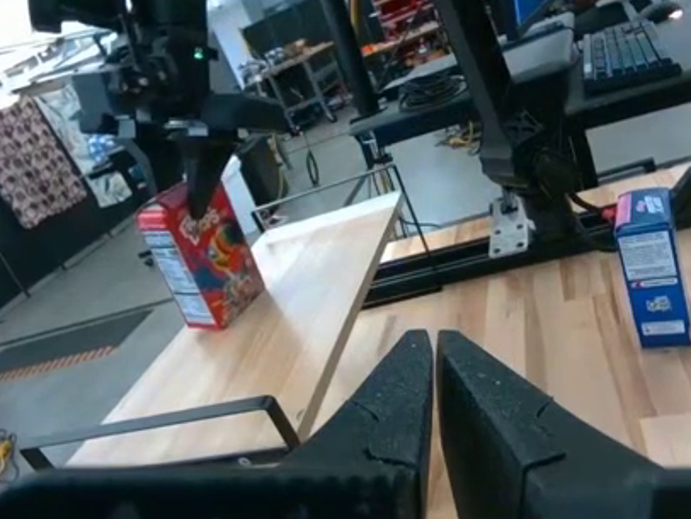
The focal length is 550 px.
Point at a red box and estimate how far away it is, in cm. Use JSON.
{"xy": [201, 252], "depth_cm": 48.8}
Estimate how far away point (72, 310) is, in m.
4.20
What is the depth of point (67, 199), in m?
5.38
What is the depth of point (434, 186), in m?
3.56
